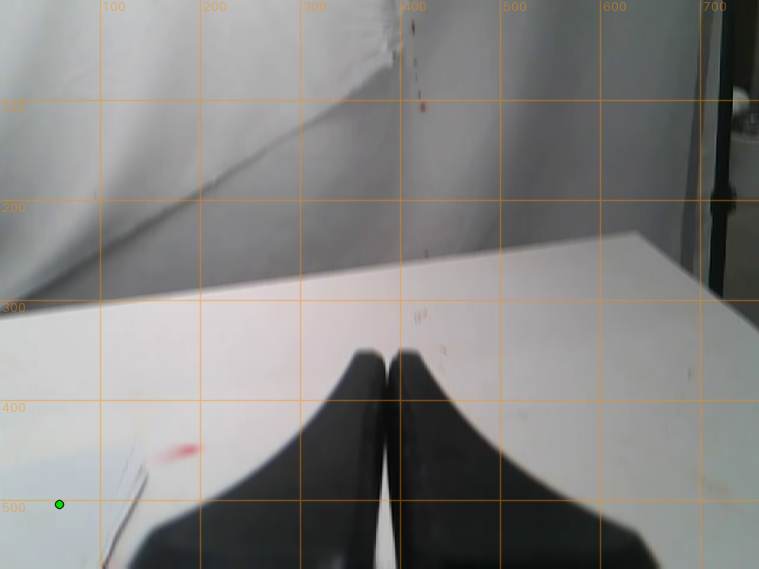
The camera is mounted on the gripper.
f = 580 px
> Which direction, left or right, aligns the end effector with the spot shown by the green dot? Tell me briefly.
I'm going with left.
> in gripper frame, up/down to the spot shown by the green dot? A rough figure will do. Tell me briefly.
223 mm down in the tool frame.
